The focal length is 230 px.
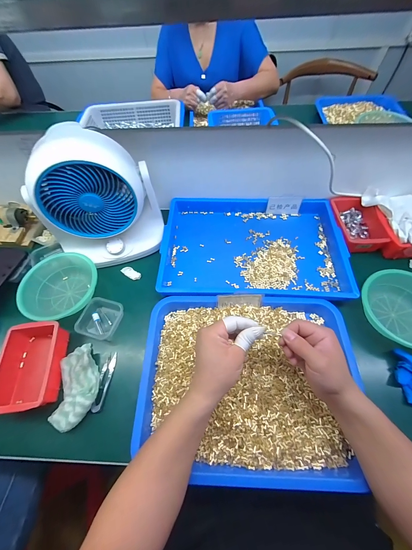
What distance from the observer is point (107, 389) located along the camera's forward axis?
42.7 centimetres

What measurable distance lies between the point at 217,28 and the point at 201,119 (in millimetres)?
295

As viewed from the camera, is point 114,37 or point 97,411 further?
point 114,37

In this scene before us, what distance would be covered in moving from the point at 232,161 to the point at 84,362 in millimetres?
591

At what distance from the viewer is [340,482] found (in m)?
0.33

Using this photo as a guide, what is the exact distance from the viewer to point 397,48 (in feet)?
4.32

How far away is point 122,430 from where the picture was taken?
1.305ft

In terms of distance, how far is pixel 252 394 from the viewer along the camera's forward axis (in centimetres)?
38.1

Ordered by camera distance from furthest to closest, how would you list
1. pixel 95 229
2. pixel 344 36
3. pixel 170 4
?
pixel 344 36, pixel 170 4, pixel 95 229

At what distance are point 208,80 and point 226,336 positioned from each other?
1.05 metres

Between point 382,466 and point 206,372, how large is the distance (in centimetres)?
25.4

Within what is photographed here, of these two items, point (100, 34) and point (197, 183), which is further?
point (100, 34)

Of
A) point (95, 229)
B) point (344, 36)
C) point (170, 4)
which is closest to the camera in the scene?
point (95, 229)

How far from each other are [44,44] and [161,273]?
4.473ft

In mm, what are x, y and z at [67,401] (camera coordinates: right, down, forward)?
(-248, 228, 405)

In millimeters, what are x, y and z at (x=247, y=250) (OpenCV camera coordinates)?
(105, -61, 571)

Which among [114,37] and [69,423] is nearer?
[69,423]

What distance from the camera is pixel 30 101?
112.3 centimetres

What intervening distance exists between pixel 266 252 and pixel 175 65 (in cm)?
88.6

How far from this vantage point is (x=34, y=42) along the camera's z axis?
102.2cm

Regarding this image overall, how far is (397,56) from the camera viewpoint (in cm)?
133.4

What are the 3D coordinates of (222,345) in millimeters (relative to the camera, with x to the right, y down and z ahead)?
(23, 97, 313)

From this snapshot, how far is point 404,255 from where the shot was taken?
1.762ft
